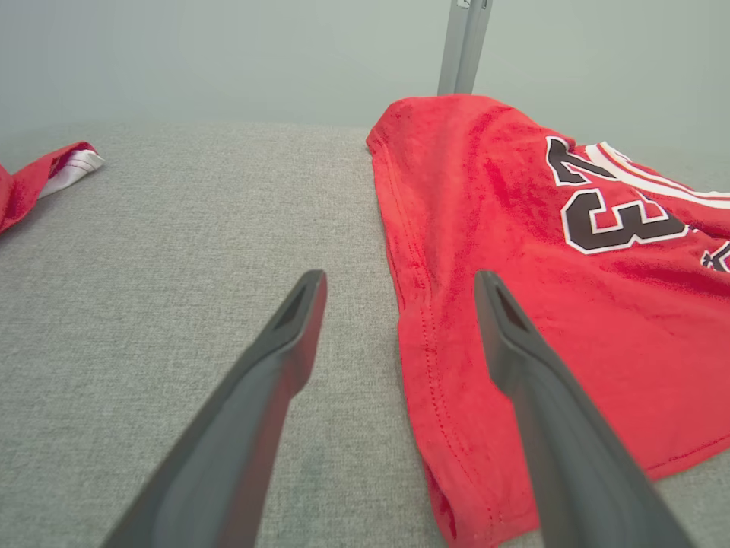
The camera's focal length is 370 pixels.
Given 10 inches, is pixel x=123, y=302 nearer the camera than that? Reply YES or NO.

YES

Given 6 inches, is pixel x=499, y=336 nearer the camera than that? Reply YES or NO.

YES

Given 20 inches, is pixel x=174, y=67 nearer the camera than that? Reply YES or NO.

NO

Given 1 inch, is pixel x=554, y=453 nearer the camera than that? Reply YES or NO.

NO

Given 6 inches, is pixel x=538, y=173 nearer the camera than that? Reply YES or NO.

NO

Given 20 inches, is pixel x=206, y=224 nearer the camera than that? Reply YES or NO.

YES

